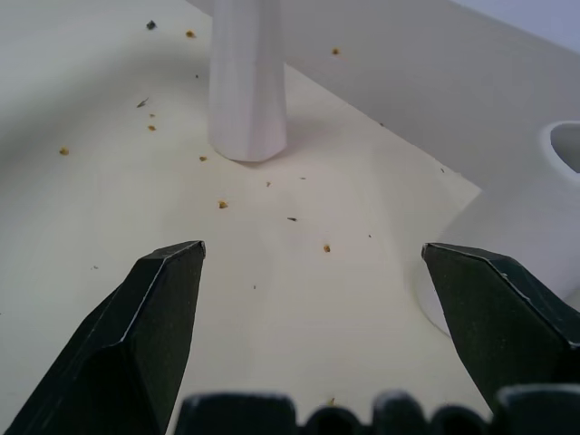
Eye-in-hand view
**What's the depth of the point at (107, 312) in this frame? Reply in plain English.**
0.063 m from the camera.

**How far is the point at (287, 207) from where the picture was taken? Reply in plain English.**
0.310 m or so.

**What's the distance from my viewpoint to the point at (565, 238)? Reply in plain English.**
I'd estimate 0.167 m.

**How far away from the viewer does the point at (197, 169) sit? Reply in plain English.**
Around 0.326 m.

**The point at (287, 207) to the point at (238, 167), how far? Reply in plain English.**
They're about 0.064 m apart.

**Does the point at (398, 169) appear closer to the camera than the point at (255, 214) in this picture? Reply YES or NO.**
NO.

